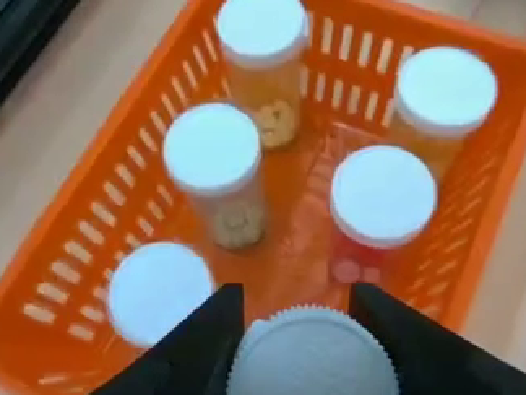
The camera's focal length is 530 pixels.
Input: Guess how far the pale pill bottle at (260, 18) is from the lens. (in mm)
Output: 155 mm from the camera.
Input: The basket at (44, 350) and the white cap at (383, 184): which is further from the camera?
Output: the basket
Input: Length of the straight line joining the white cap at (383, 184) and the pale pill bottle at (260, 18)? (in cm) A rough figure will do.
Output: approx 6 cm
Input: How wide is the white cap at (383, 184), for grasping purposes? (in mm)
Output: 26 mm or so.
